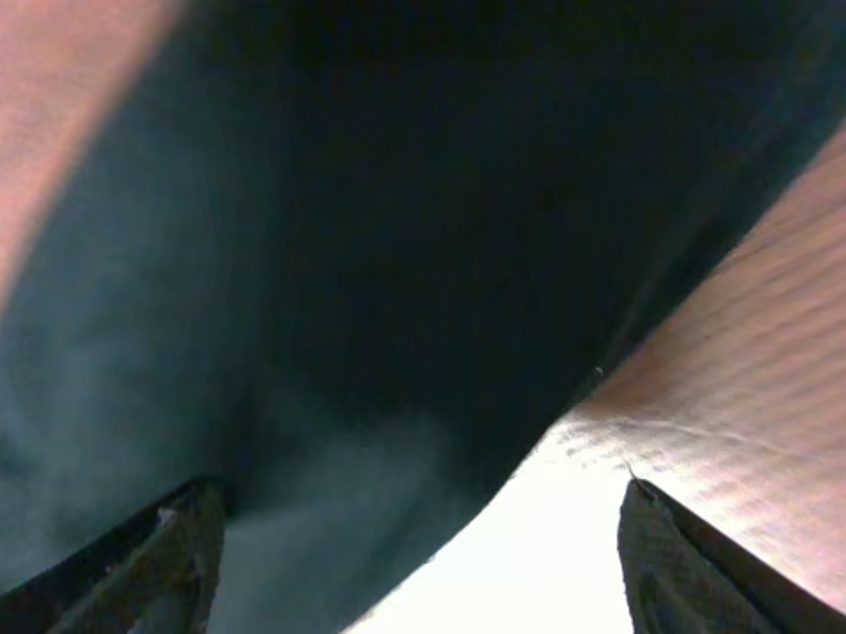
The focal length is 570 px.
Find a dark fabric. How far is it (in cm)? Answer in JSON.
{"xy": [404, 201], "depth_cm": 10.4}
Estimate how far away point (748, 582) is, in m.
0.063
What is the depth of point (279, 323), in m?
0.113
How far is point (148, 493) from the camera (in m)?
0.130
